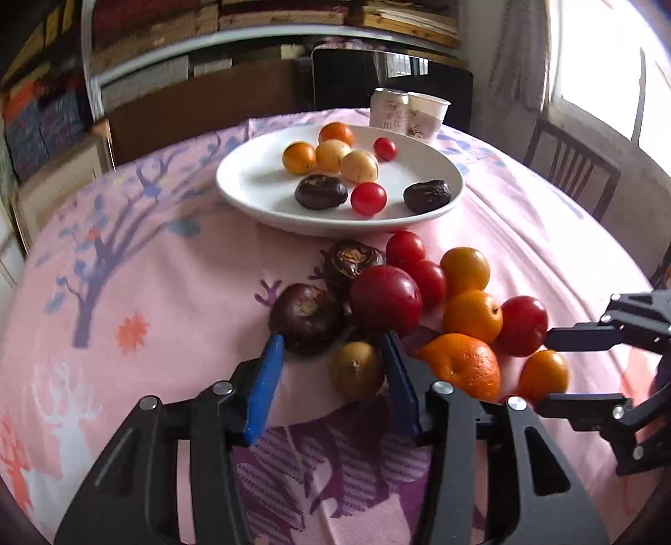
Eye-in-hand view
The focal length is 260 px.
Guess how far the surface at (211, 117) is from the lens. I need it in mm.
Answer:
Maybe 802 mm.
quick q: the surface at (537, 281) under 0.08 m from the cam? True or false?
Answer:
False.
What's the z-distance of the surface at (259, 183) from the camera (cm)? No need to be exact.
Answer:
It's roughly 25 cm from the lens.
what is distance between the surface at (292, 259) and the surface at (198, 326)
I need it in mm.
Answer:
~83 mm
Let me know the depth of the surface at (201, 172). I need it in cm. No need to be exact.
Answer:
Close to 31 cm.
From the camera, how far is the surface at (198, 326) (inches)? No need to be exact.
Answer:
The camera is 6 in from the surface at (198, 326).
